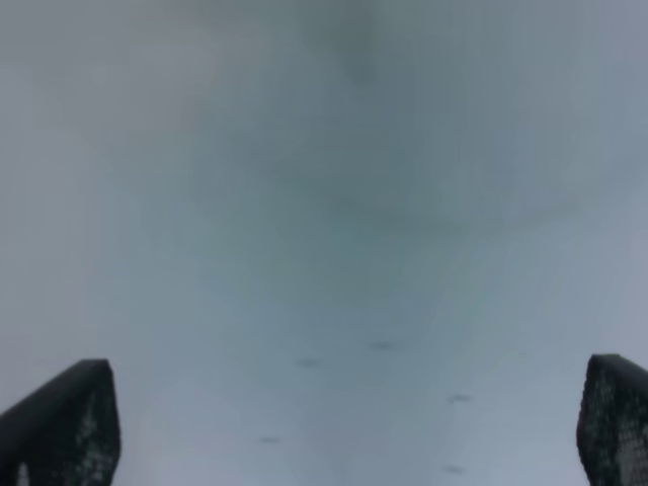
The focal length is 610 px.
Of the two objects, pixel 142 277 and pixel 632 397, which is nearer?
pixel 632 397

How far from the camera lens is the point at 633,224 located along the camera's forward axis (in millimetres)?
226

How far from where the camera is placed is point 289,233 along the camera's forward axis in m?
0.23

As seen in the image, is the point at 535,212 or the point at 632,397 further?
the point at 535,212

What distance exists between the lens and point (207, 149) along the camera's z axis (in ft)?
0.73

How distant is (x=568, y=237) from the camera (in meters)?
0.23

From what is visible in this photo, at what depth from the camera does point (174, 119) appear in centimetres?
22.2

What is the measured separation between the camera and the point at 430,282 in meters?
0.23

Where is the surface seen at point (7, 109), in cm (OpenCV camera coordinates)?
(-11.3, -4.8, 22.2)

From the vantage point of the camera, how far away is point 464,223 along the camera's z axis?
0.742 ft

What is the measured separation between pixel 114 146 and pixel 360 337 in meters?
0.11

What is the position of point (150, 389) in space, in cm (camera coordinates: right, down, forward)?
(-6.5, 5.4, 23.1)

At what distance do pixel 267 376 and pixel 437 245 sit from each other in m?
0.08

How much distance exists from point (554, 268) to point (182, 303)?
137 millimetres

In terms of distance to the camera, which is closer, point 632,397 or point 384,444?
point 632,397

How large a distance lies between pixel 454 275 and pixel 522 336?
3.4cm

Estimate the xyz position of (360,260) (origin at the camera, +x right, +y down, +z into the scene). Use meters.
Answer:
(0.013, 0.006, 0.227)

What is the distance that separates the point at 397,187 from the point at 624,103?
0.281 ft

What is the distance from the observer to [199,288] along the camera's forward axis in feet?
0.75

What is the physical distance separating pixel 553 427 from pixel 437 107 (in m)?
0.13

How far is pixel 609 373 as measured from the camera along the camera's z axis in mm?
118
